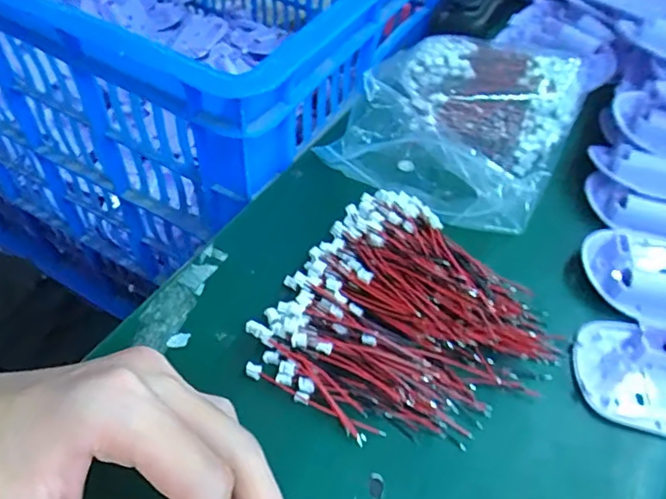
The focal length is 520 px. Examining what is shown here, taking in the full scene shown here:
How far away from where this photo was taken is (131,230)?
18.89 inches

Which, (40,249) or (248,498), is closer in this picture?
(248,498)

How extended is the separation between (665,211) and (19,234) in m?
0.685

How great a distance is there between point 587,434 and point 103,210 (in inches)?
16.70

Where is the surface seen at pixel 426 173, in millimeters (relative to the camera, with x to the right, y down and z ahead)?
(59, -48, 329)

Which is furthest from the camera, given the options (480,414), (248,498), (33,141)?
(33,141)

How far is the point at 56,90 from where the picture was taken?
38.5 cm

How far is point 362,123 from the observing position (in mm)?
341

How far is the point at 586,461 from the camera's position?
0.232 metres

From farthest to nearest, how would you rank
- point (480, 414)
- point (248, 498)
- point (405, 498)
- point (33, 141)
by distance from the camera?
point (33, 141) > point (480, 414) > point (405, 498) > point (248, 498)

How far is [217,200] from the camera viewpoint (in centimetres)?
36.7

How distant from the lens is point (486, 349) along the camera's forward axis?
25.3cm

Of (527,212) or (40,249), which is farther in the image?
(40,249)

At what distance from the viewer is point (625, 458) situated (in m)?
0.233

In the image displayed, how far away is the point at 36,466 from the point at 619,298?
27.1 centimetres

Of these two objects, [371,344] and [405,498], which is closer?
[405,498]

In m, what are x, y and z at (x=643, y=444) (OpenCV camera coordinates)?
(0.140, 0.088, 0.237)

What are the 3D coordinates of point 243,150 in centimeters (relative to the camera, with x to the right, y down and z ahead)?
(-5.2, -5.9, 30.8)

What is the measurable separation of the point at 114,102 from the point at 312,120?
0.442ft

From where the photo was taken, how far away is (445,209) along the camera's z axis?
0.981 ft

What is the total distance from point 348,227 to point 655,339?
164 millimetres

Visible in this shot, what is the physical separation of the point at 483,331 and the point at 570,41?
0.259 metres

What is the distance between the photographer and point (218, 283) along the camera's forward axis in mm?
289
